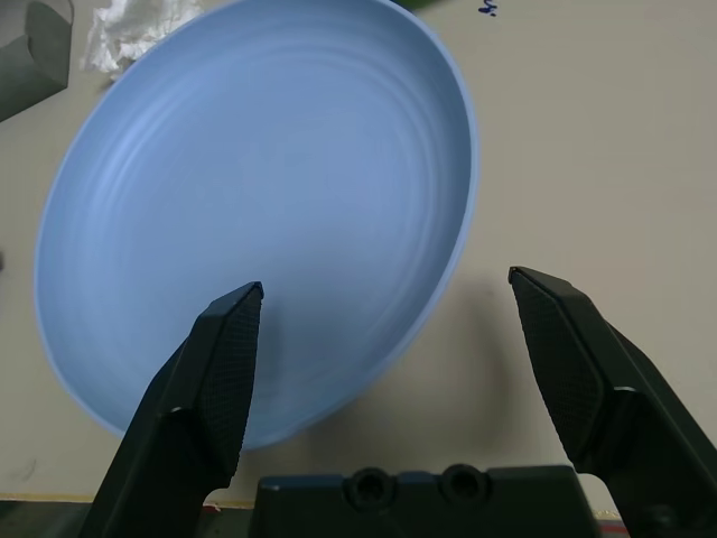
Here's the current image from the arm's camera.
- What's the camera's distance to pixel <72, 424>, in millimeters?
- 200 mm from the camera.
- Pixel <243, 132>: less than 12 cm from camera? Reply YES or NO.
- NO
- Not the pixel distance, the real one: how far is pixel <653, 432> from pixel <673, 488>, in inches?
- Approximately 0.3 in.
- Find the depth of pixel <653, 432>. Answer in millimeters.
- It's 72 mm away.
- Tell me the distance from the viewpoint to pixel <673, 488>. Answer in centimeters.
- Estimated at 6.7 cm.
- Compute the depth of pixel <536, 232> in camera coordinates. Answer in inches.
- 6.5 in from the camera.
